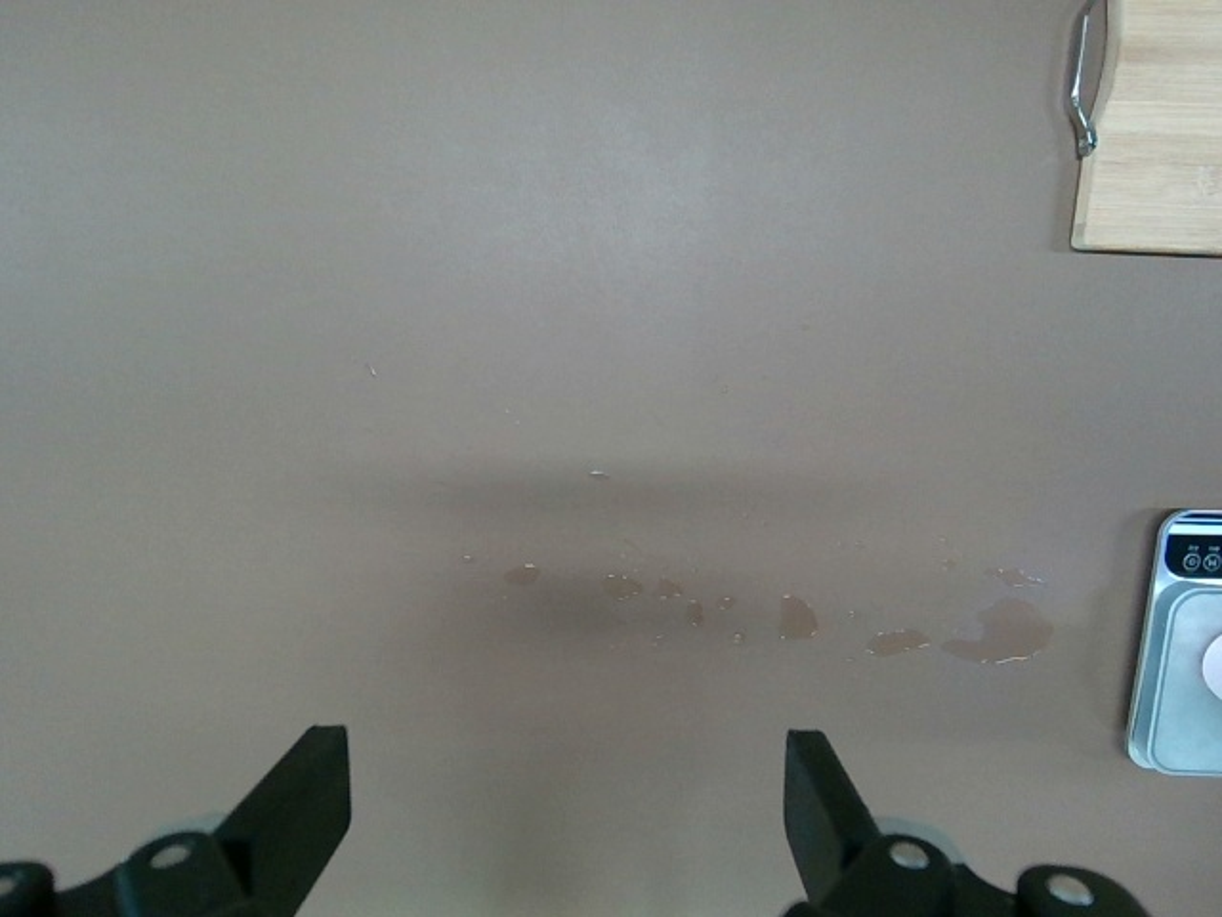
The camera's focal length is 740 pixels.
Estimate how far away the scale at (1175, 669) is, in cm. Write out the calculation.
Actual size ≈ 19.5 cm
Edge pixels: (1174, 512), (1174, 774)
Size in pixels = 774 - 512 = 262 px
Depth = focal length × actual size / size in pixels = 740 × 19.5 / 262 = 55.1 cm
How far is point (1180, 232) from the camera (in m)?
0.493
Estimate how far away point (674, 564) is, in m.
0.555
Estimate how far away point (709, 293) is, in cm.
51.6
